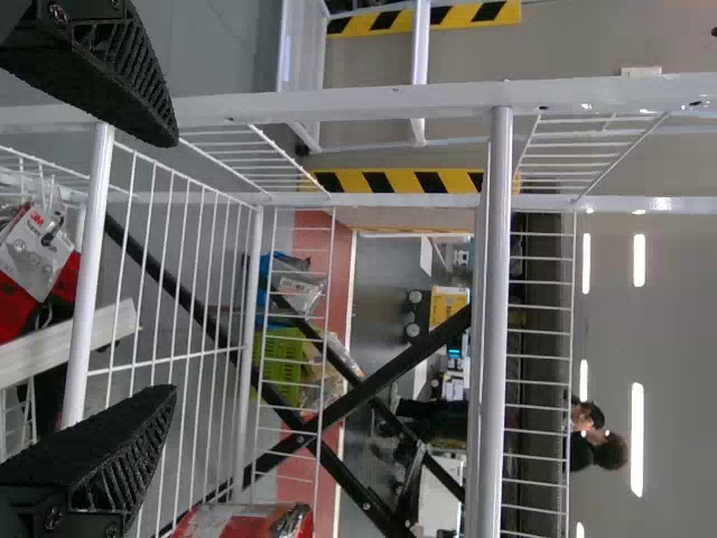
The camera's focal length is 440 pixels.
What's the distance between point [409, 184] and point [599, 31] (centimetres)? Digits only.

80.4

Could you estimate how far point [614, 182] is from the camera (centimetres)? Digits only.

139.5

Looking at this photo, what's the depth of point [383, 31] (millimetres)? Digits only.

1656

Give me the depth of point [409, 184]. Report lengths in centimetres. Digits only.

157.5

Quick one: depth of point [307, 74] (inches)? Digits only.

63.9

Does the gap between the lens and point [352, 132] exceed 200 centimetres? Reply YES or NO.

NO

